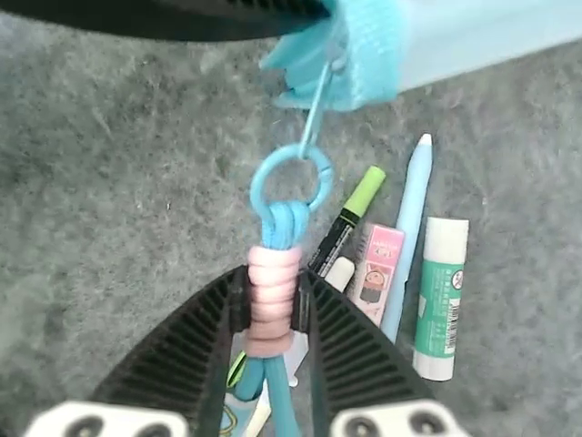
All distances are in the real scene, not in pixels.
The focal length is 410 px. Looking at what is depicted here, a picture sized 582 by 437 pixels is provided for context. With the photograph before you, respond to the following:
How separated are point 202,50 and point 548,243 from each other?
20.6 centimetres

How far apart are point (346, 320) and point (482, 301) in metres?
0.146

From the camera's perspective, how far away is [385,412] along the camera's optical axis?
78 millimetres

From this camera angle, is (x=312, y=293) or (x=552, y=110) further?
(x=552, y=110)

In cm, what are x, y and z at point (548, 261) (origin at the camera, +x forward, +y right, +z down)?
(22.8, 13.8, 2.4)

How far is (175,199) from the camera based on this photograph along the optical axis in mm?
192

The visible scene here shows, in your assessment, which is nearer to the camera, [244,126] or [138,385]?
[138,385]

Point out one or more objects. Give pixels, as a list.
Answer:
- zipper cord (288, 182)

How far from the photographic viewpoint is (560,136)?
0.222 metres

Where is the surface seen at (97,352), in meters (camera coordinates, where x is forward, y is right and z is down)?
(0.193, -0.095, 0.063)

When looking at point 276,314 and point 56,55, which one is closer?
point 276,314

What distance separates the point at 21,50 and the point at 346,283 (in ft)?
0.589

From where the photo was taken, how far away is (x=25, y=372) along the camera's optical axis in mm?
188

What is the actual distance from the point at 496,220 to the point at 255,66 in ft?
0.486

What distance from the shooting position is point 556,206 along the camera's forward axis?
225 mm

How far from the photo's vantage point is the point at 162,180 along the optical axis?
0.191 m

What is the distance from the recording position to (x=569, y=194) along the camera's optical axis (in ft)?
0.741

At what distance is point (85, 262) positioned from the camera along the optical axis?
0.620 ft
